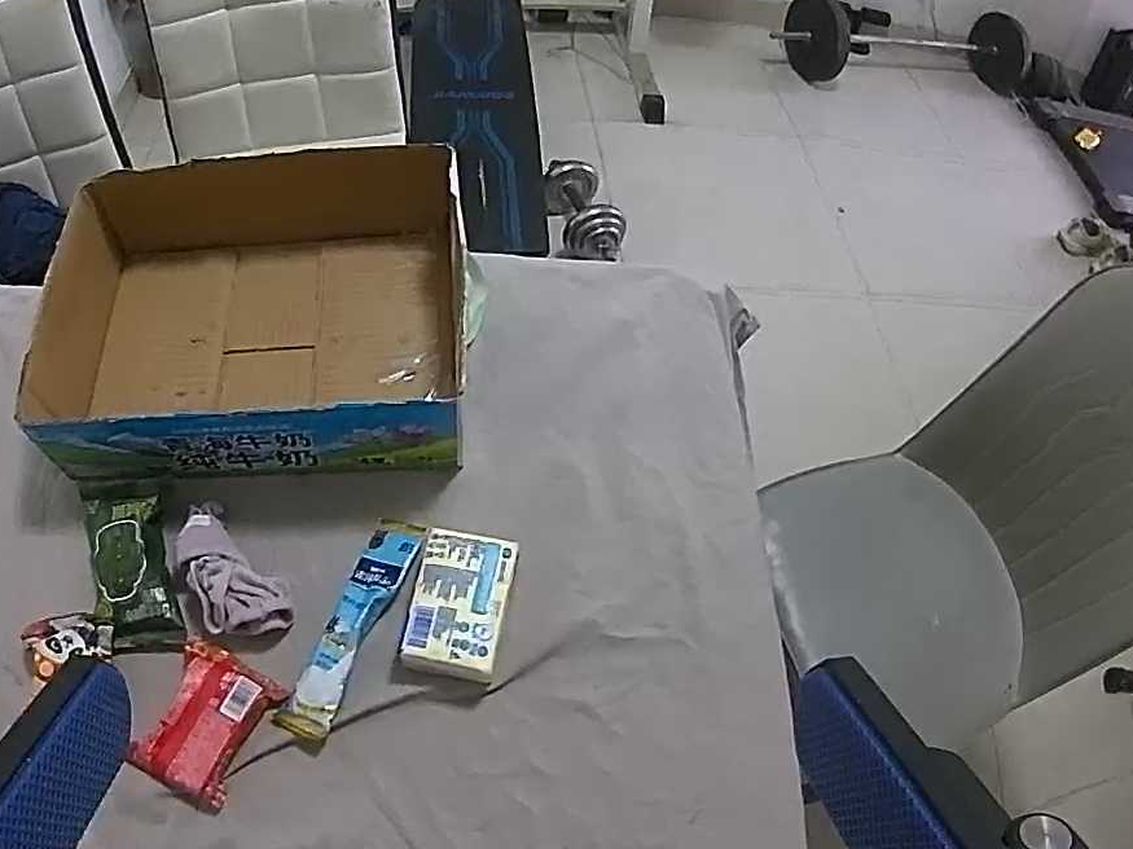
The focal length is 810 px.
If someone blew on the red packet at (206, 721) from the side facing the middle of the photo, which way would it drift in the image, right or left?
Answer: left
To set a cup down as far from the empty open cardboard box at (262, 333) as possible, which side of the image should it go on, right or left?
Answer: right
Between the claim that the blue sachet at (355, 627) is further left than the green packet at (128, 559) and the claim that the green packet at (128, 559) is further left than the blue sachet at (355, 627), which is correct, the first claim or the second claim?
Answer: the second claim
